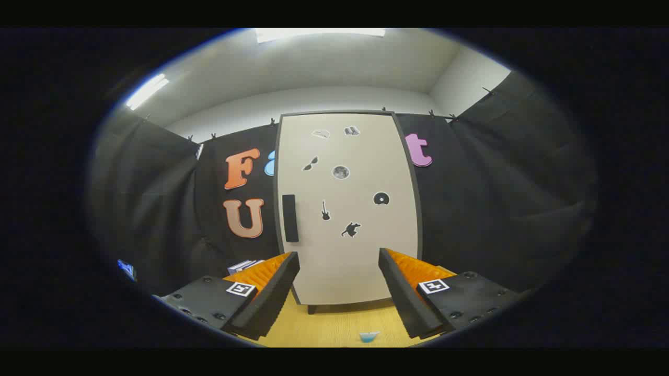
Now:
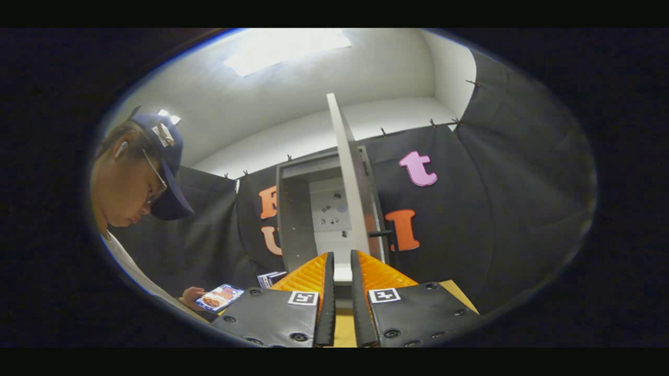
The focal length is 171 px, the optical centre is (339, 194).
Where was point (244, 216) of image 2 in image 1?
[202, 187]
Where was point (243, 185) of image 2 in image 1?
[207, 150]
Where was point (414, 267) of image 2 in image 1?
hidden
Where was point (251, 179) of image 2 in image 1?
[218, 143]
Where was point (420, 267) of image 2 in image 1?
hidden
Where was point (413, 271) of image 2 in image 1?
hidden
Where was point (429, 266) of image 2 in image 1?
hidden
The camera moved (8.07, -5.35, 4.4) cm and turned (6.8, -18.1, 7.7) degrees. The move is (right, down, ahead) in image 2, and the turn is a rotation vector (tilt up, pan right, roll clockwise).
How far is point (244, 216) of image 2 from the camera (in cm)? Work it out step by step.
Same point in image 1: (202, 187)
Lens distortion: too large to triangulate
Depth: about 111.6 cm
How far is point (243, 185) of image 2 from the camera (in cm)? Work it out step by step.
Same point in image 1: (207, 150)
Lens distortion: too large to triangulate
Depth: about 128.4 cm
